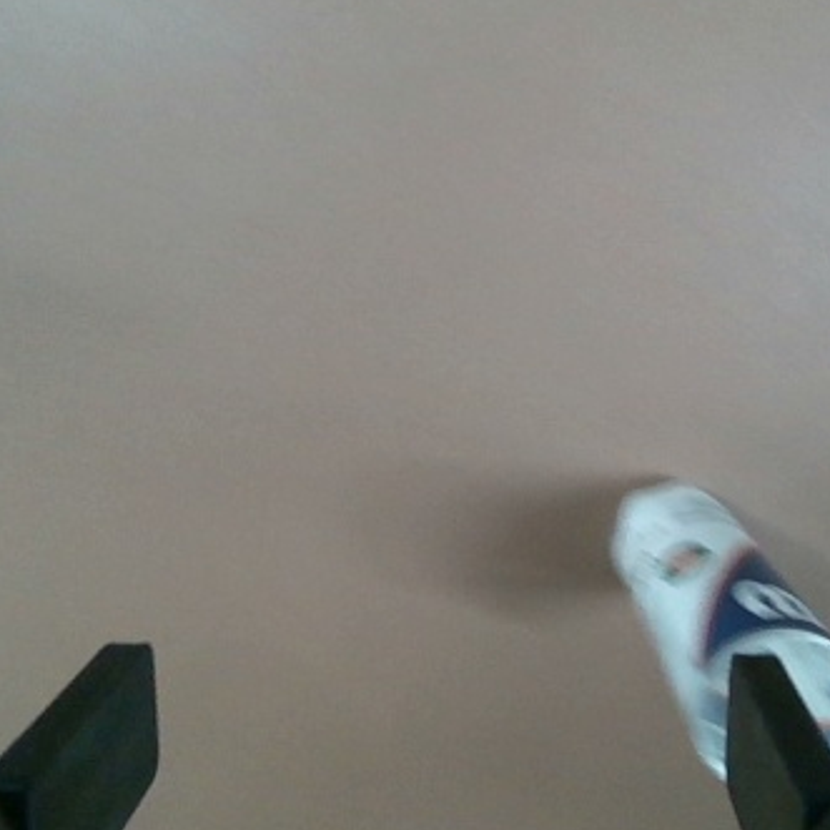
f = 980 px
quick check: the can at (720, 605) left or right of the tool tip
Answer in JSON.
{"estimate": "right"}
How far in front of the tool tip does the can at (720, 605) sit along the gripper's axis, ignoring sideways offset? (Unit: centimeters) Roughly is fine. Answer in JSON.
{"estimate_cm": 26}
